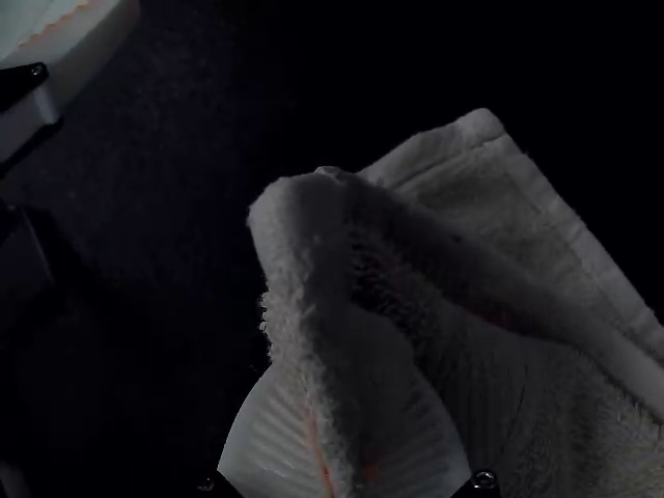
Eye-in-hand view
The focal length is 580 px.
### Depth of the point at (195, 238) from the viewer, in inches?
The point at (195, 238) sits about 10.9 in away.

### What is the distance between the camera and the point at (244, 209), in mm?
That's 265 mm.

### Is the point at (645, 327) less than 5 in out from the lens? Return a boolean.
False

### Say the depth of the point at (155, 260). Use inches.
It's roughly 11.3 in from the lens.

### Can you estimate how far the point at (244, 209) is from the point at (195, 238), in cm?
That's roughly 3.2 cm.

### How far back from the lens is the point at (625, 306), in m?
Estimated at 0.176 m.

